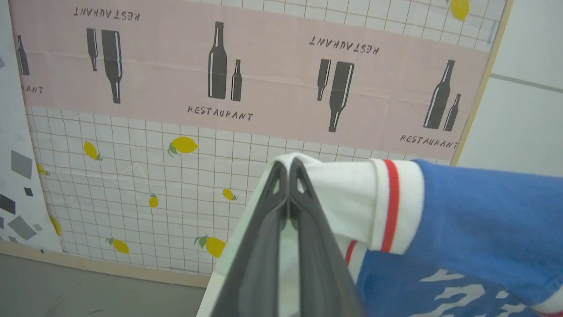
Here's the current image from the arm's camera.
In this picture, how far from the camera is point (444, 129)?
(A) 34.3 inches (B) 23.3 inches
B
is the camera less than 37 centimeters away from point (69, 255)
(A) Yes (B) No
B
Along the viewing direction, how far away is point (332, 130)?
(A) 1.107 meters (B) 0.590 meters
B
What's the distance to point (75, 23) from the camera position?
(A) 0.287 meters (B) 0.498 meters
B
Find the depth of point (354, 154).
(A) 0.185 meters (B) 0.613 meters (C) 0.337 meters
B
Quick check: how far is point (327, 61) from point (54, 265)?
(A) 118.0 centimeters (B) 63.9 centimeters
A
